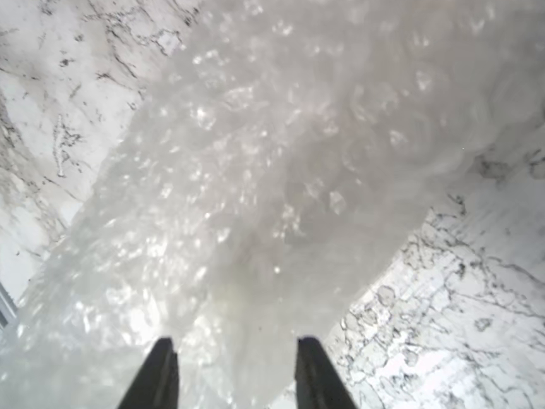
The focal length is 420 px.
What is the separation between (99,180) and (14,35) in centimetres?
9.9

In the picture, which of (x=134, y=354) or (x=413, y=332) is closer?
(x=413, y=332)

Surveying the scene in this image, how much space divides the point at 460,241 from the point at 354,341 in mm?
54

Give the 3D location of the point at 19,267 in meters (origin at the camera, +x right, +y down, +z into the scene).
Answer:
(-0.155, 0.035, 0.257)

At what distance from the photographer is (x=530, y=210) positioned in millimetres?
146

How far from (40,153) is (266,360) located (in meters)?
0.160

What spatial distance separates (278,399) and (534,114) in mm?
144

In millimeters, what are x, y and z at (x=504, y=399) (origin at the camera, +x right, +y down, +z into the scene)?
(77, 59, 162)

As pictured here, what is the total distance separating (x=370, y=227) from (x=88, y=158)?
0.146 m

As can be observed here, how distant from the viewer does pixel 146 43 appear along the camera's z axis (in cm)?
18.9

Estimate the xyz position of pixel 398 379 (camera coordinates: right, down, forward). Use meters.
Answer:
(0.046, 0.058, 0.175)

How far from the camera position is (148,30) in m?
0.187

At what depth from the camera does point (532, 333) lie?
0.154m

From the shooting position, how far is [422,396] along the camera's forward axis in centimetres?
17.2

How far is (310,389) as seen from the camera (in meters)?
0.088

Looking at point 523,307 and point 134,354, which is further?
point 134,354

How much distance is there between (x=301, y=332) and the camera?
187mm

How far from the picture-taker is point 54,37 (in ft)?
0.690

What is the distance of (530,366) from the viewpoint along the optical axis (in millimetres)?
156

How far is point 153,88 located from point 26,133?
9.7cm
